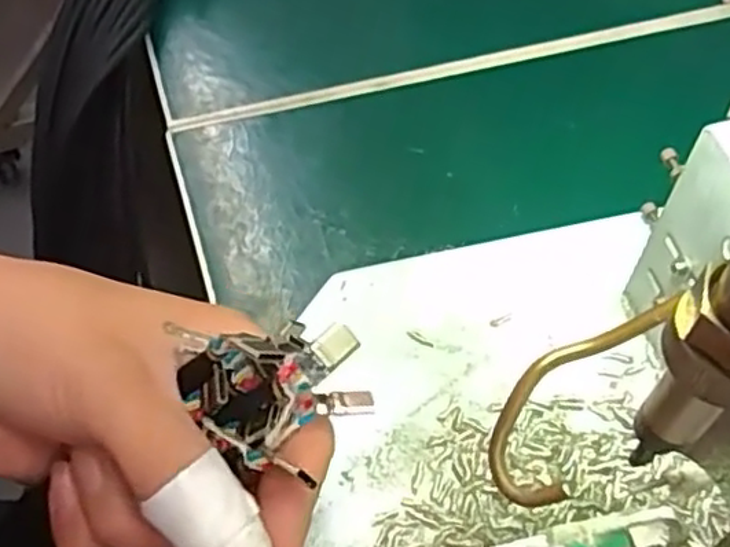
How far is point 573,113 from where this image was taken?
1.191 feet

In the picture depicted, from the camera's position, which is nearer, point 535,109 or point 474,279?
point 474,279

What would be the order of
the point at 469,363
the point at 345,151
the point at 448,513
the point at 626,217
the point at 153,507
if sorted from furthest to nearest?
the point at 345,151 → the point at 626,217 → the point at 469,363 → the point at 448,513 → the point at 153,507

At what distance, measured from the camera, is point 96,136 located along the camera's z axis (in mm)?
378

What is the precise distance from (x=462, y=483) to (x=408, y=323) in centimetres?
5.8

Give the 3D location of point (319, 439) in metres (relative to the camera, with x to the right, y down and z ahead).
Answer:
(-0.011, 0.042, 0.209)

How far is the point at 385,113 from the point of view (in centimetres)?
36.4

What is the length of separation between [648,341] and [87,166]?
0.256 meters

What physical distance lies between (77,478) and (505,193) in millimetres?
199

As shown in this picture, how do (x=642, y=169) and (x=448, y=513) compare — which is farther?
(x=642, y=169)

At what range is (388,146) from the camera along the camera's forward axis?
0.351 m

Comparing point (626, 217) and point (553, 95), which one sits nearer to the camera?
point (626, 217)

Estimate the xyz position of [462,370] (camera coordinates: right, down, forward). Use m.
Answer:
(0.033, 0.032, 0.276)

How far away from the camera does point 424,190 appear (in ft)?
1.109

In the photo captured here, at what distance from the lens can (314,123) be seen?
0.361 m

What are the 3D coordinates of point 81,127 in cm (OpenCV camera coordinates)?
(-12.9, -6.7, 37.8)

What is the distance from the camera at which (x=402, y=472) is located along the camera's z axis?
0.256m

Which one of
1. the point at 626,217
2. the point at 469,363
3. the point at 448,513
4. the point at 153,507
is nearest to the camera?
the point at 153,507

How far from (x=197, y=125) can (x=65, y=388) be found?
0.611ft

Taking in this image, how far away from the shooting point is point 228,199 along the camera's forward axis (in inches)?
13.15

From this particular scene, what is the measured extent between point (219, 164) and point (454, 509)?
0.564ft

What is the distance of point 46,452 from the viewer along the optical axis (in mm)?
217

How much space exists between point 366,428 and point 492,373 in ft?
0.155
